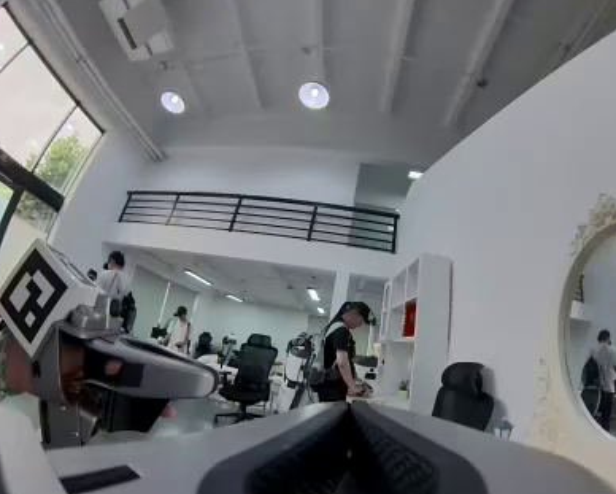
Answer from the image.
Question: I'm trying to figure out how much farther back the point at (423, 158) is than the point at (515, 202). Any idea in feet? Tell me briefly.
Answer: Roughly 9.8 ft.

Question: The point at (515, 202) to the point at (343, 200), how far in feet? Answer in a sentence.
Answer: I'd say 10.9 ft.

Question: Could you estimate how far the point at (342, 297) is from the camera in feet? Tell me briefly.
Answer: 10.8 ft from the camera.

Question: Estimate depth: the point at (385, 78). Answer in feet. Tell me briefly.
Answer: 11.3 ft, roughly.

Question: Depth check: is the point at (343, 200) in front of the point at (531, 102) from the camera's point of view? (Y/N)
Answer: N.

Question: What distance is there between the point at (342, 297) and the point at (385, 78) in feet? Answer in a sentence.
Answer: It comes to 11.6 ft.

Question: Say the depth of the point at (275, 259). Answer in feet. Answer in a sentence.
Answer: The camera is 12.1 ft from the point at (275, 259).

